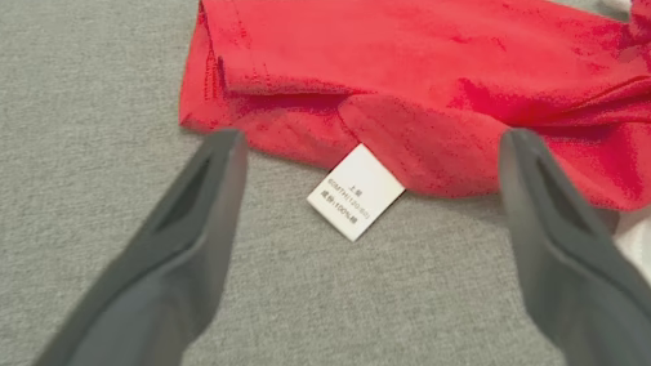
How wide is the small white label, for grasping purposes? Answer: Approximately 3.0 cm.
